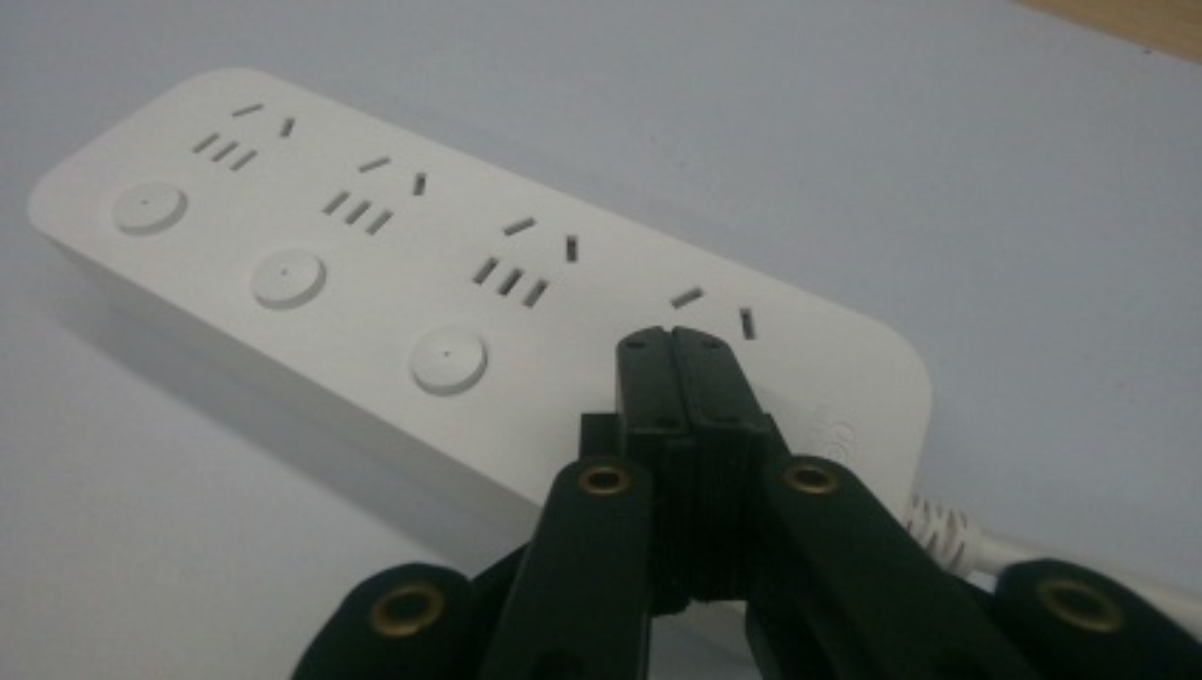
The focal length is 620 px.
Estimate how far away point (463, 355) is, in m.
0.12
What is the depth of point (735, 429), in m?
0.07
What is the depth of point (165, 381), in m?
0.15
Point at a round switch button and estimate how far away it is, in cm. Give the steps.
Pixel: (290, 276)
Endpoints: (253, 279), (324, 279)
Span in the image = 324 - 253 = 71 px
Physical span ≈ 1.5 cm
Distance = focal length · physical span / span in the image = 620 · 1.5 / 71 = 13.1 cm
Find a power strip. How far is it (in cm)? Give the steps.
Pixel: (398, 281)
Endpoints: (418, 473), (537, 185)
Span in the image = √((537 - 418)² + (473 - 185)²) = 312 px
Physical span ≈ 7.2 cm
Distance = focal length · physical span / span in the image = 620 · 7.2 / 312 = 14.3 cm
